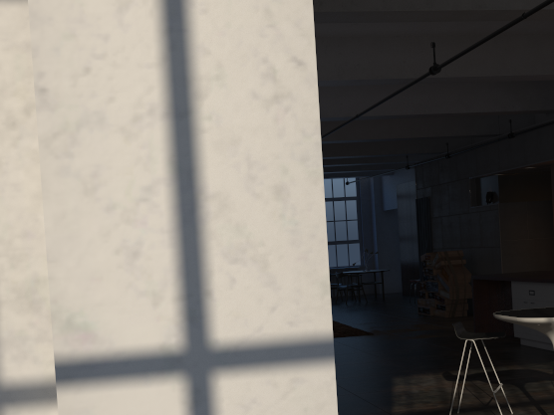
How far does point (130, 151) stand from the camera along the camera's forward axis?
4.13ft

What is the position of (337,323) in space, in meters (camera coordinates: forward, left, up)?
(16.95, -1.17, -2.26)

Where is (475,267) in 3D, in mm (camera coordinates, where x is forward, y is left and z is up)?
(17487, -3958, -1192)

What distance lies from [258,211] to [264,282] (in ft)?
0.34

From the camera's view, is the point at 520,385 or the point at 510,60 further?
the point at 510,60

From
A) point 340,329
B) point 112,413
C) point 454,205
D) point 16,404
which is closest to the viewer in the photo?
point 112,413

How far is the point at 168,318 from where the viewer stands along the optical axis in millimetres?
1255

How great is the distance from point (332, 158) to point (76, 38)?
18429mm

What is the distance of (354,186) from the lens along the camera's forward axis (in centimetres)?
2708

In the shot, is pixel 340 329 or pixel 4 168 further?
pixel 340 329

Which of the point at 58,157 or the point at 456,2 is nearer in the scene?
the point at 58,157

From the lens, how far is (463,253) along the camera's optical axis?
1806cm

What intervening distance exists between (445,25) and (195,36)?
30.5ft

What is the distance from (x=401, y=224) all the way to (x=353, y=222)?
2.37m

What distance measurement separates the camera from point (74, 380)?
123 centimetres

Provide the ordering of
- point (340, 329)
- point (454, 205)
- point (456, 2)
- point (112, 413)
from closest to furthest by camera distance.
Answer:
1. point (112, 413)
2. point (456, 2)
3. point (340, 329)
4. point (454, 205)

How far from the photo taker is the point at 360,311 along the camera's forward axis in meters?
20.0

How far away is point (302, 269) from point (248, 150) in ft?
0.62

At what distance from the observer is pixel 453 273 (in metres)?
17.1

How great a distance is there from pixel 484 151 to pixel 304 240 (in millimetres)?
16107

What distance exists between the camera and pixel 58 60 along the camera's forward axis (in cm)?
125

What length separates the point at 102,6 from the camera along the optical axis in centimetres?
126

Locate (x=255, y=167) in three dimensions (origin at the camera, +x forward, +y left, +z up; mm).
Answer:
(1292, 31, 57)
